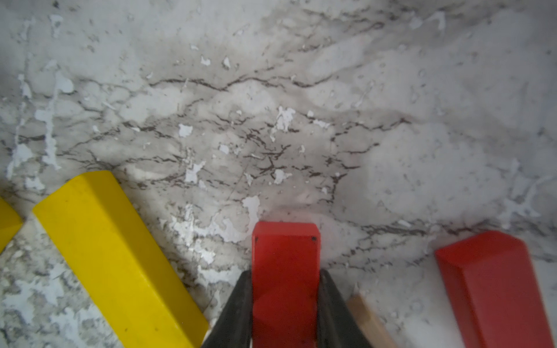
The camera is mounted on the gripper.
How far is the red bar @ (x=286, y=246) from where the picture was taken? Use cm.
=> Roughly 8.0 cm.
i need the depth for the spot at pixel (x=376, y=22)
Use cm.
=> 8.8 cm.
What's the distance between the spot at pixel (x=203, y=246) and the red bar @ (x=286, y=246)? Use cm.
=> Looks like 4.6 cm.
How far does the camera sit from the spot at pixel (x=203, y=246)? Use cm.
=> Approximately 9.9 cm.
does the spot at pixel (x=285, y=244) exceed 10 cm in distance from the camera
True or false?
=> false
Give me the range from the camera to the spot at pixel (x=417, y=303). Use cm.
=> Approximately 9.9 cm.
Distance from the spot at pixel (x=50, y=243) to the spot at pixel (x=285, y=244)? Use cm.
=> Looks like 12.5 cm.
